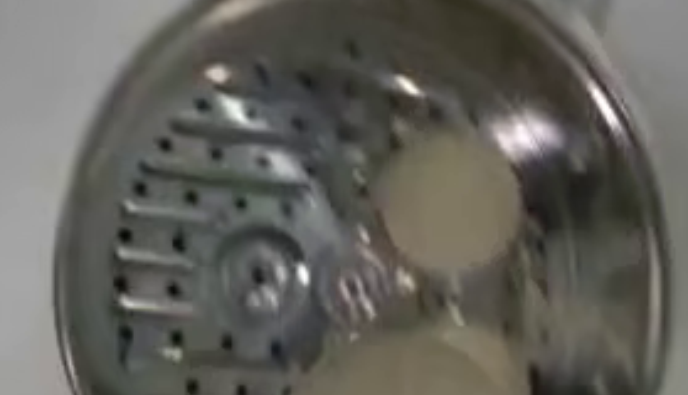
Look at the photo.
Please estimate how far the steamer at x=230, y=277 lies from pixel x=1, y=104. Tell me briefly.
Straight line: 21.9 centimetres.
Pixel x=533, y=359 — depth? Answer in a sentence.
That's 42.2 centimetres.
For this image, determine the depth of pixel x=1, y=104. Tell me briefly.
Roughly 51.4 centimetres.
Depth reading at pixel x=30, y=43? Tell me briefly.
52.7 centimetres from the camera.
From pixel x=625, y=280, how far is pixel x=30, y=43? Tell me briefly.
Straight line: 38.8 centimetres.
Give the depth of the steamer at x=230, y=277 relative to the camera. Tell me briefly.
Maybe 39.6 centimetres.
Who's closer to the camera, pixel x=625, y=280 or pixel x=57, y=154? Answer in a sentence.
I'd say pixel x=625, y=280.
